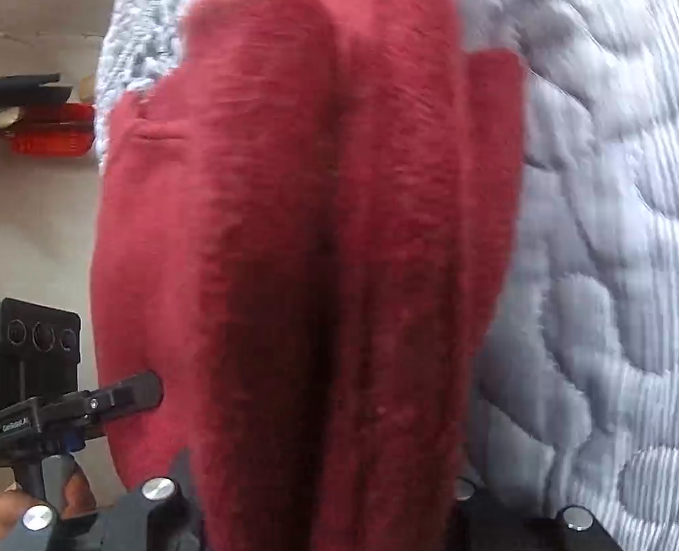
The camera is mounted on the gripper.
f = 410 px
Q1. In terms of distance to the camera, which is greater: point (65, 303) or point (231, 429)? Tell me briefly.
A1. Between point (231, 429) and point (65, 303), the one that lies farther from the camera is point (65, 303).

Q2. How distant is point (405, 144) from point (569, 537)? Use centimetres. Tell me briefly.
A2. Straight-line distance, point (569, 537) to point (405, 144): 8.3 centimetres.

Q3. depth from camera for point (569, 537)
Use centimetres. Tell me briefly.
A3. The estimated depth of point (569, 537) from the camera is 6.1 centimetres.

